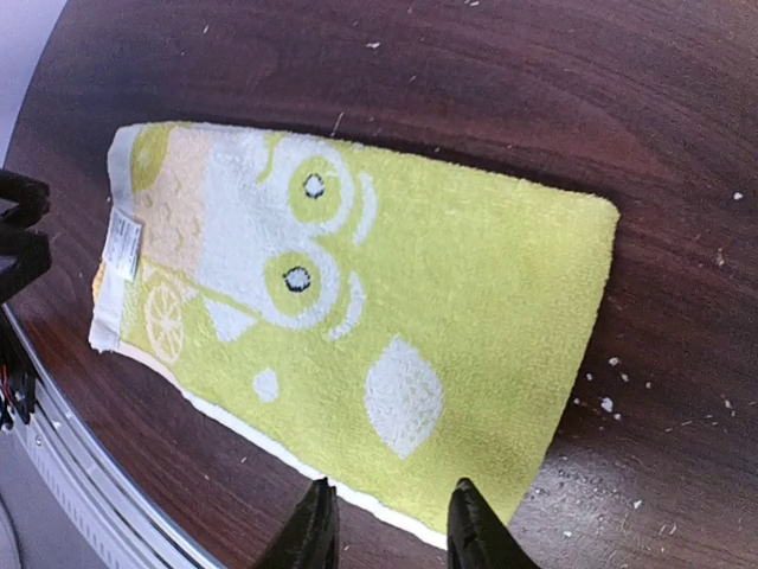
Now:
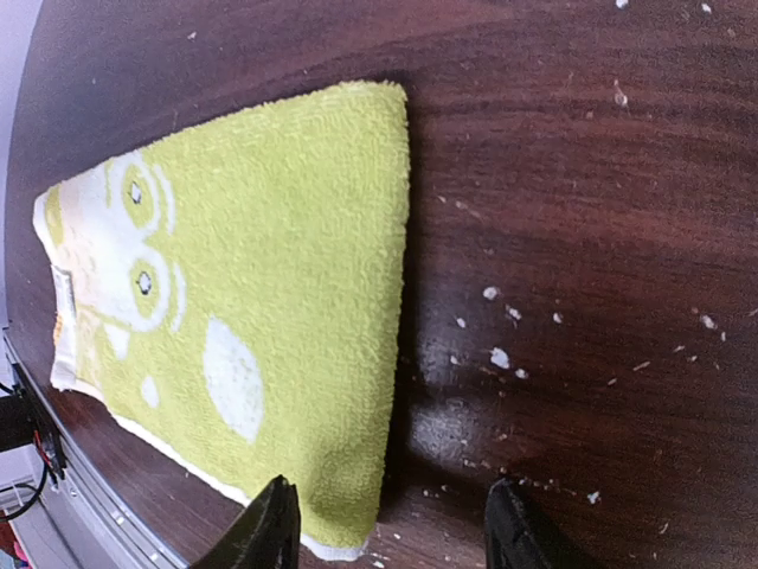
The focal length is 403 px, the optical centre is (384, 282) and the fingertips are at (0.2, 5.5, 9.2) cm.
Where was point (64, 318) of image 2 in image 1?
[109, 268]
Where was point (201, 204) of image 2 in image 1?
[415, 233]
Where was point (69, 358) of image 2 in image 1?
[112, 316]
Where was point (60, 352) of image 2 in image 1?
[101, 308]
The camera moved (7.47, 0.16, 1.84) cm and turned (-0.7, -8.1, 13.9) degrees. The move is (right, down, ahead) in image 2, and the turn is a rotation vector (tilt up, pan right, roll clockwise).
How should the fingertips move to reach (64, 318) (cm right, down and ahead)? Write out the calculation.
Match in image 1: (109, 268)
Lens distortion: too large to triangulate
Depth ≈ 19.3 cm
Right of the camera ≈ -19.8 cm
Down from the camera ≈ 2.2 cm
Offset = (right, down, depth) - fingertips = (-19.8, 2.2, 19.3) - (0.2, 5.5, 9.2) = (-20.0, -3.3, 10.1) cm
Between the fingers? no
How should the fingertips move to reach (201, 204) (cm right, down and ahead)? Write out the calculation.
Match in image 1: (415, 233)
Lens distortion: large, but it has little effect on this depth
With the camera's turn undone = (415, 233) rotated by (0.7, 8.1, -13.9) degrees = (459, 214)
Disparity in x = 459 - 201 = 258 px
Pixels from centre = 459 - 384 = 75 px
Depth = (focal length · move right - pixels from centre · move ahead) / disparity = (403 · 7.47 - 75 · 1.84) / 258 = (3010.41 - 138) / 258 = 2872.41 / 258 = 11.1 cm
Right of the camera ≈ -5.5 cm
Down from the camera ≈ -2.3 cm
Offset = (right, down, depth) - fingertips = (-5.5, -2.3, 11.1) - (0.2, 5.5, 9.2) = (-5.7, -7.8, 1.9) cm
Between the fingers? no
